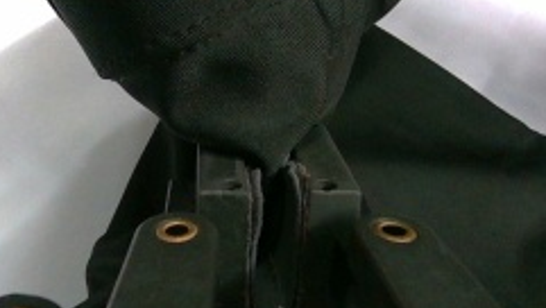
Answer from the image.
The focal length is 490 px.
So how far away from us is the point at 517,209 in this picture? Relative to the camera, the point at 517,209 sits at a depth of 22.2 cm.
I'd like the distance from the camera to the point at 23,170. In this image, the depth of the point at 23,170 is roughly 15.4 cm.
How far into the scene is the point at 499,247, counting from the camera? In this image, the depth of the point at 499,247 is roughly 20.8 cm.
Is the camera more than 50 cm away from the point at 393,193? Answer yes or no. No
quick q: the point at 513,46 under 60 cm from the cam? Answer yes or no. Yes
